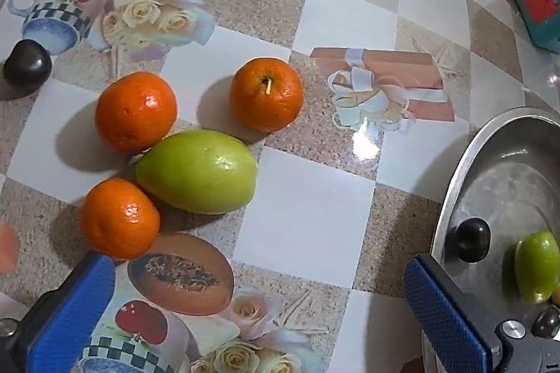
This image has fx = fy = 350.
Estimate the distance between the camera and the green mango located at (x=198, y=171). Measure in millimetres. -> 141 mm
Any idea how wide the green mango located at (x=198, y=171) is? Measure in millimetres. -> 35 mm
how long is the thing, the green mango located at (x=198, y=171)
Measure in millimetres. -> 52 mm
